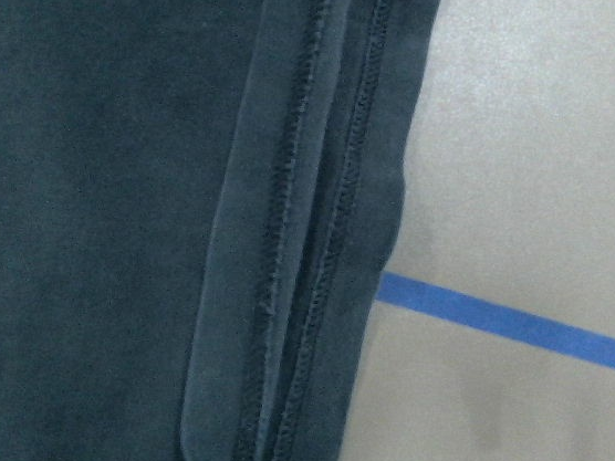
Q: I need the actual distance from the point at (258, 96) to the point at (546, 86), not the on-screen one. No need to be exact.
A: 0.10 m
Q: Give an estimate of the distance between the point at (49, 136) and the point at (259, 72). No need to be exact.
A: 0.07 m
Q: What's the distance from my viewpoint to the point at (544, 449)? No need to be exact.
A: 0.17 m
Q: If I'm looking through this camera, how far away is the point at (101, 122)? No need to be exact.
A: 0.16 m
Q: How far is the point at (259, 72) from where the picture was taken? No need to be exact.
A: 0.16 m
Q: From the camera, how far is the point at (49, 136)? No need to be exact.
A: 0.16 m
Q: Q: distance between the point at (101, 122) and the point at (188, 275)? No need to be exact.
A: 0.05 m
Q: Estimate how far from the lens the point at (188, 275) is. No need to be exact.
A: 0.16 m
